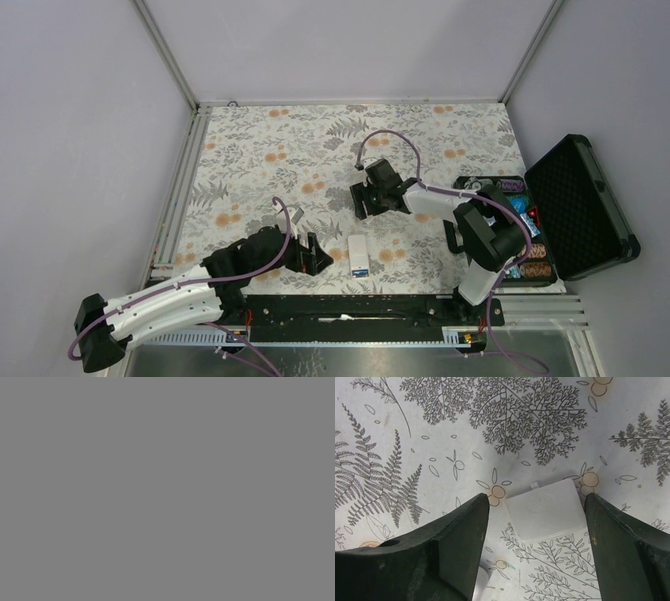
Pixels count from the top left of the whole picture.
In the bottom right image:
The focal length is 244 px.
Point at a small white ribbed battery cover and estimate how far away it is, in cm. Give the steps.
Pixel: (545, 512)
Opposite edges: (512, 524), (580, 501)
Size in pixels = sqrt((580 - 512)^2 + (524 - 501)^2) = 72 px
Physical size: about 4.9 cm
Depth = focal length * physical size / size in pixels = 244 * 4.9 / 72 = 16.6 cm
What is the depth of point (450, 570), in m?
0.085
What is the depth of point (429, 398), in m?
0.154
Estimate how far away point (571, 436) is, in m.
0.143
